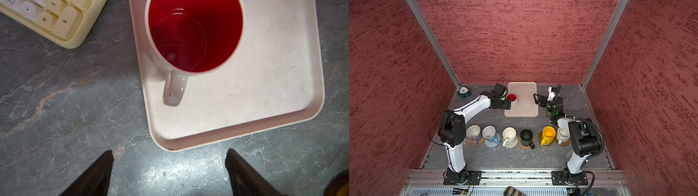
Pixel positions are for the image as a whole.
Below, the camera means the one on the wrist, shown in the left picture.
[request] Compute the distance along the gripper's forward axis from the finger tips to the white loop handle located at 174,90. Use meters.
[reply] I'd say 0.043 meters.
